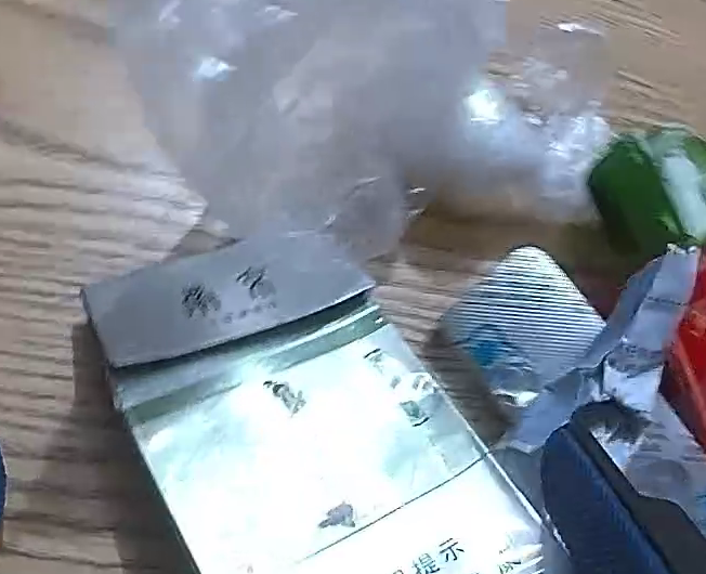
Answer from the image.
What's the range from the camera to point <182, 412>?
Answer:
11 centimeters
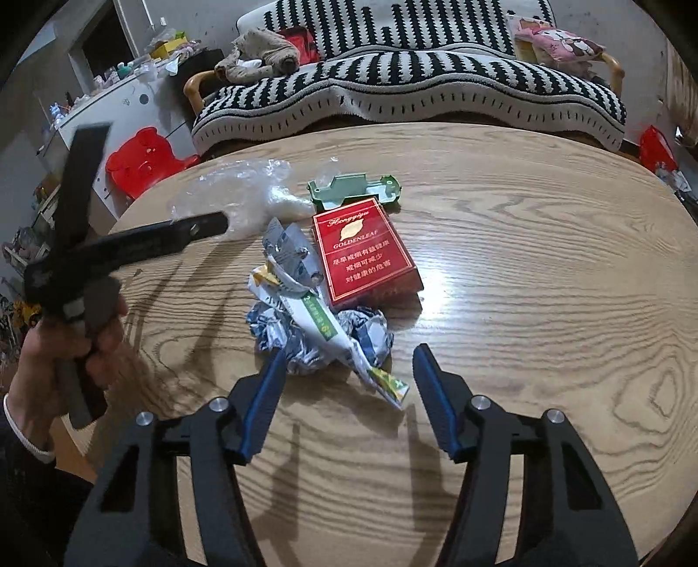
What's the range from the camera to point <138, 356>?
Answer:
19 centimeters
